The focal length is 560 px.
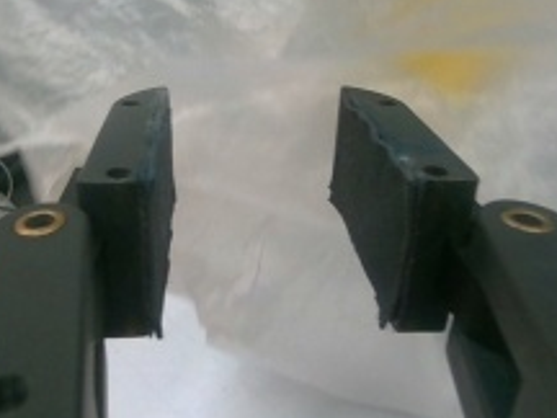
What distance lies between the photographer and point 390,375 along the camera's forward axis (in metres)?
0.24

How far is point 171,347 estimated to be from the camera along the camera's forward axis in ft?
0.93

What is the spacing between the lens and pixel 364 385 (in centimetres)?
24.3

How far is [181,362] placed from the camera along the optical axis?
275mm

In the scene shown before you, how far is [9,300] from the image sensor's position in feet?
0.21

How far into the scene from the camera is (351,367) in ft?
0.80
